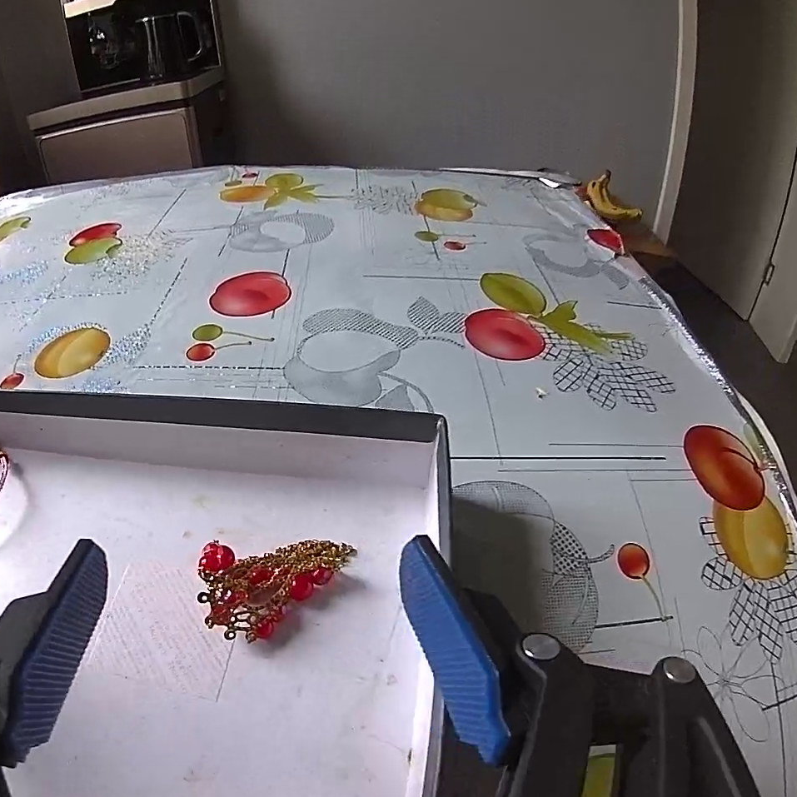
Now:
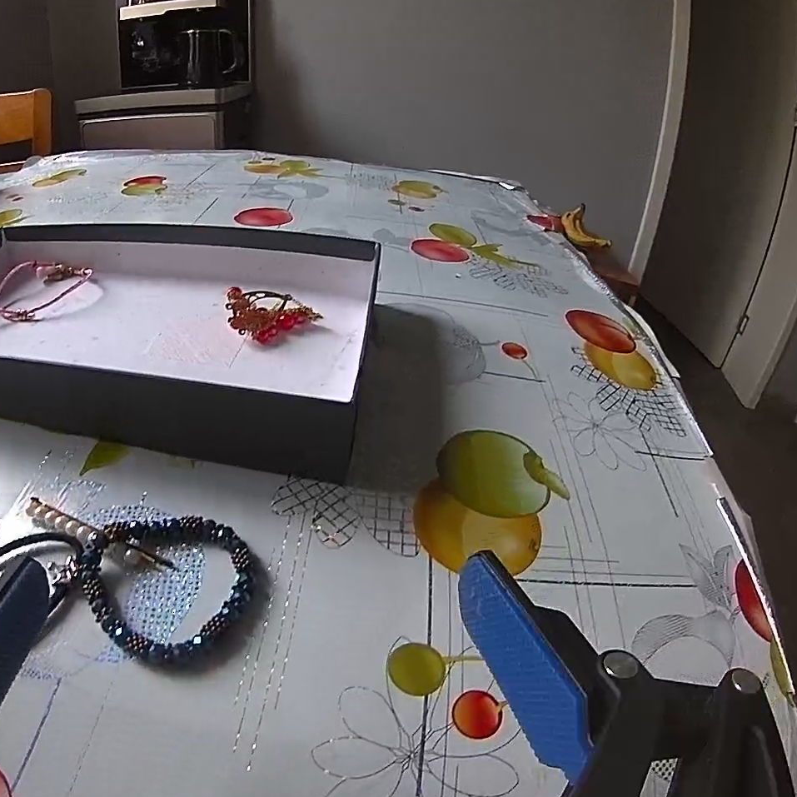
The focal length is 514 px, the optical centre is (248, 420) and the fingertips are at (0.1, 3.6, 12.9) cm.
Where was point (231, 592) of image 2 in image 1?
out of view
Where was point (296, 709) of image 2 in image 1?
out of view
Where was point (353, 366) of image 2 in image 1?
[411, 674]
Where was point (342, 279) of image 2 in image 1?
[381, 464]
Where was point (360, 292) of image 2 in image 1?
[411, 484]
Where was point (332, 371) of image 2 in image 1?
[378, 690]
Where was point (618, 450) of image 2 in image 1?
[744, 718]
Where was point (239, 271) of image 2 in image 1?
[221, 454]
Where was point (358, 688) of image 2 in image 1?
out of view
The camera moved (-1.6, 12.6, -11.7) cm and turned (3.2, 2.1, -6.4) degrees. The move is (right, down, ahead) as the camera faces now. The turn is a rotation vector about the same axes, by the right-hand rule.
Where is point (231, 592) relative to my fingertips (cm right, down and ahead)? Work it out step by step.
Match in image 1: out of view, so can't triangulate
Estimated depth ≈ 16.8 cm
Right of the camera ≈ -0.6 cm
Down from the camera ≈ 5.9 cm
Offset = (right, down, depth) − fingertips = (-0.6, 5.9, 16.8) − (0.1, 3.6, 12.9) = (-0.7, 2.3, 3.9) cm
Between the fingers? no
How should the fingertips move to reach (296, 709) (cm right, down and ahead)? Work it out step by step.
Match in image 1: out of view, so can't triangulate
Estimated depth ≈ 13.5 cm
Right of the camera ≈ 1.4 cm
Down from the camera ≈ 8.6 cm
Offset = (right, down, depth) − fingertips = (1.4, 8.6, 13.5) − (0.1, 3.6, 12.9) = (1.3, 5.0, 0.6) cm
Between the fingers? no
